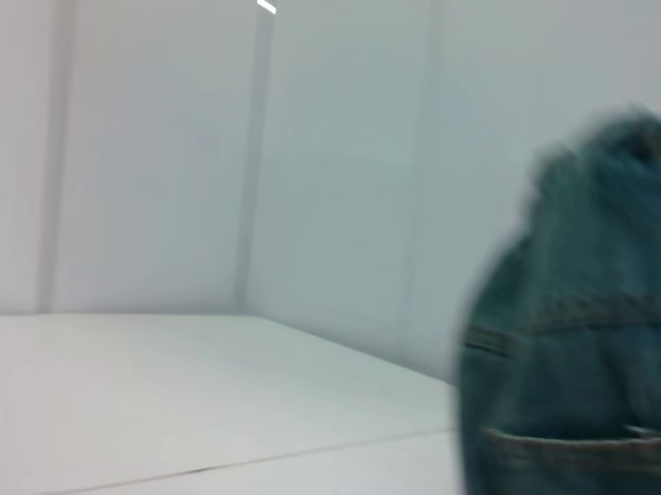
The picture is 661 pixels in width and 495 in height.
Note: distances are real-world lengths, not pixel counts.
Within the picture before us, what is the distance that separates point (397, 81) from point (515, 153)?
9.12 inches

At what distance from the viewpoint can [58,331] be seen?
848 mm

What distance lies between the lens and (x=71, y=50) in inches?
35.78

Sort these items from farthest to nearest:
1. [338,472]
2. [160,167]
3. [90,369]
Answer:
[160,167], [90,369], [338,472]

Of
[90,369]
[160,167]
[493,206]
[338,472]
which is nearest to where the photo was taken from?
[338,472]

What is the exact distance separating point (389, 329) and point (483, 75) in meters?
0.386

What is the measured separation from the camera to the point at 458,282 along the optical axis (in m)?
0.867

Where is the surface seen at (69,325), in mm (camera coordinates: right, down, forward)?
(-358, 106, 895)

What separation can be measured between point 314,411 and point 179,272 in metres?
0.523

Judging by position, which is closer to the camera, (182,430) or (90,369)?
(182,430)

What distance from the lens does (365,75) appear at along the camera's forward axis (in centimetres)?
99.3

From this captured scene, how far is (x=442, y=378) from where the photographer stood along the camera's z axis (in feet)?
2.884

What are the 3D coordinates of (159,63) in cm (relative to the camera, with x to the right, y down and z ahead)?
(-25.9, -29.7, 100.2)

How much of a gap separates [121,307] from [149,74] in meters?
0.375

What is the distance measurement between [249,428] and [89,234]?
1.764 ft

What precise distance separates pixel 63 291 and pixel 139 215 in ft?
0.545

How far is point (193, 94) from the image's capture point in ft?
3.443

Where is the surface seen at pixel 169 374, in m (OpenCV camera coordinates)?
(-0.171, 0.139, 0.703)

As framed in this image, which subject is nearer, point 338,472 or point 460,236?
point 338,472

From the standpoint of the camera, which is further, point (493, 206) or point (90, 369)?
point (493, 206)

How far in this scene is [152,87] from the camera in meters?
1.000

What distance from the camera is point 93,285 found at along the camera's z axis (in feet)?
3.245

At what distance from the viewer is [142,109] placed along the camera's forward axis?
3.264 ft
